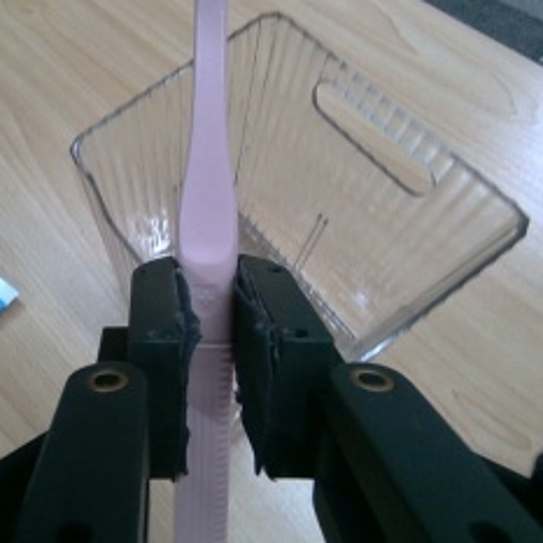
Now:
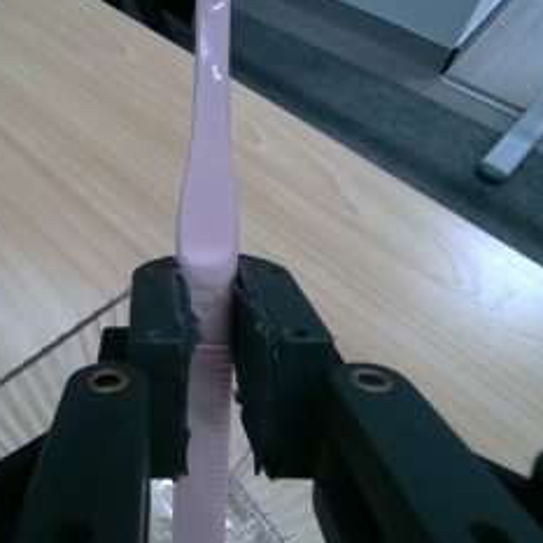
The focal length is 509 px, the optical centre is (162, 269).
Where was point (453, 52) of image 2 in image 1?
out of view
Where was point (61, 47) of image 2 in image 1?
out of view
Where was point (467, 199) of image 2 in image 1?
hidden
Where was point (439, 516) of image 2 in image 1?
on the gripper
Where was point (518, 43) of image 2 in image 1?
out of view
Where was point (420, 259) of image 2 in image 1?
[477, 93]
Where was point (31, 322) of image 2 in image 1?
hidden
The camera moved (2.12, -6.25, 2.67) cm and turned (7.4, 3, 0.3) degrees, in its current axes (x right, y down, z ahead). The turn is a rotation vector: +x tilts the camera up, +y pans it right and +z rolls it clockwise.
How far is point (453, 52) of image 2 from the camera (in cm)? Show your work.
Match in image 1: out of view, so can't triangulate
Depth by eye: about 139.5 cm
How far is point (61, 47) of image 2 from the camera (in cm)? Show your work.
Match in image 1: out of view, so can't triangulate
Depth by eye: about 41.5 cm
